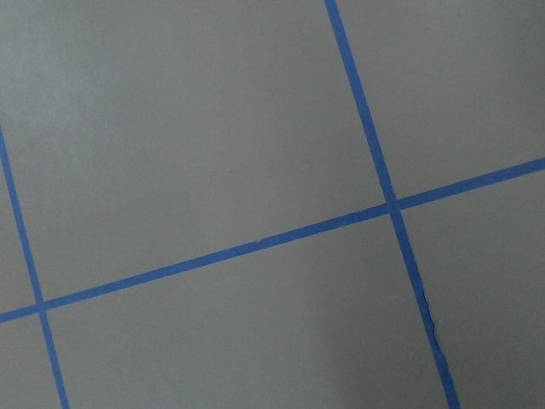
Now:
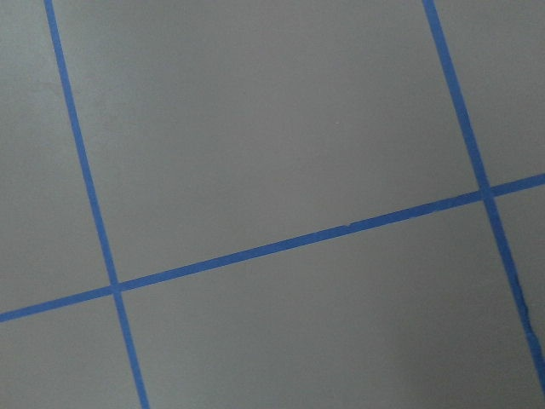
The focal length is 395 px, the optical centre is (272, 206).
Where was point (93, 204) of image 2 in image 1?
[19, 223]
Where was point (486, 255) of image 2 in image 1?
[393, 269]
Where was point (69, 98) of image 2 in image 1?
out of view
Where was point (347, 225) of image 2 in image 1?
[258, 241]
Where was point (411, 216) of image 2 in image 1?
[320, 231]
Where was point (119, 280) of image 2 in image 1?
[44, 299]
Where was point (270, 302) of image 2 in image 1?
[186, 319]
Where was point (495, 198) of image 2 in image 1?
[401, 212]
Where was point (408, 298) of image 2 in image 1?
[318, 314]
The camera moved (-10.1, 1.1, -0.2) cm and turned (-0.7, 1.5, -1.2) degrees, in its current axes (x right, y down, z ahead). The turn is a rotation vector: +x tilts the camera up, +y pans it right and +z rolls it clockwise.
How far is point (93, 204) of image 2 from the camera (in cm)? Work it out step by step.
In image 1: (19, 223)
Lens distortion: small
Corrected for the turn = (19, 223) rotated by (0.7, -1.5, 1.2) degrees = (4, 213)
Disparity in x = 4 − 93 = -89 px
Pixels from centre = 4 − 272 = -268 px
Depth = (focal length × move right − pixels from centre × move ahead) / disparity = (395 × (-10.1) − (-268) × (-0.2)) / (-89) = (-3989.5 − 53.6) / (-89) = -4043.1 / (-89) = 45.4 cm
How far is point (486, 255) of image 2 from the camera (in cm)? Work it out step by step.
In image 1: (393, 269)
Lens distortion: small
Corrected for the turn = (393, 269) rotated by (0.7, -1.5, 1.2) degrees = (380, 266)
Disparity in x = 380 − 486 = -106 px
Pixels from centre = 380 − 272 = 108 px
Depth = (focal length × move right − pixels from centre × move ahead) / disparity = (395 × (-10.1) − 108 × (-0.2)) / (-106) = (-3989.5 − (-21.6)) / (-106) = -3967.9 / (-106) = 37.4 cm
